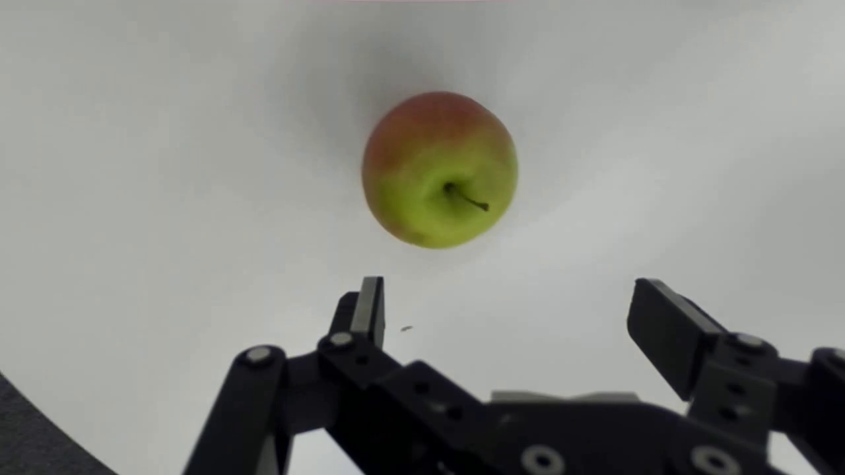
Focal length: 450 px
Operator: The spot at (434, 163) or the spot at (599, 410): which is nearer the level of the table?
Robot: The spot at (434, 163) is lower.
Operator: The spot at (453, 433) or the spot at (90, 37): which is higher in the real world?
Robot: It's the spot at (453, 433).
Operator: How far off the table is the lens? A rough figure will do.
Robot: The camera is at 0.22 meters.
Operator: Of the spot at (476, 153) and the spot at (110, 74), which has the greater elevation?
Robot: It's the spot at (476, 153).
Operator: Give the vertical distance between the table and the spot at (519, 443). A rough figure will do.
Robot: Its height is 0.17 meters.
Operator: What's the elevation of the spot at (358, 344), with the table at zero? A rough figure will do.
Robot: Its height is 0.13 meters.
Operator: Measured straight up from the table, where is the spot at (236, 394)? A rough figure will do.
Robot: It's 0.15 meters up.
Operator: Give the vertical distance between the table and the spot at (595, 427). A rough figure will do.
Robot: It's 0.17 meters up.
